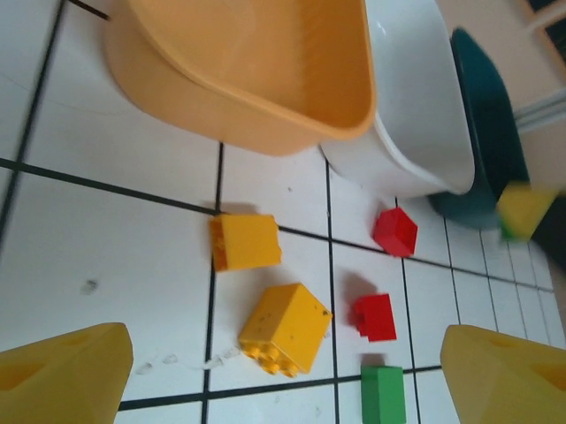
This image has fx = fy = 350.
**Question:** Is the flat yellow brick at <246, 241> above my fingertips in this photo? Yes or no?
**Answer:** yes

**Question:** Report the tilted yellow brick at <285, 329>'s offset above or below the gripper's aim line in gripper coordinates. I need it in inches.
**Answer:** down by 2.5 in

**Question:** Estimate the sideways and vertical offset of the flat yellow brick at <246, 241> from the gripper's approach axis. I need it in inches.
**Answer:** left by 0.9 in, down by 1.2 in

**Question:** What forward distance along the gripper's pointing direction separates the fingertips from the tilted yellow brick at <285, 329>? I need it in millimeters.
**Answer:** ~69 mm

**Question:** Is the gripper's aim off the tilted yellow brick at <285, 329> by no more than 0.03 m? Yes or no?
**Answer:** no

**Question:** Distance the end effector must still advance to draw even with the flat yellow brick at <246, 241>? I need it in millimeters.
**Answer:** ~105 mm

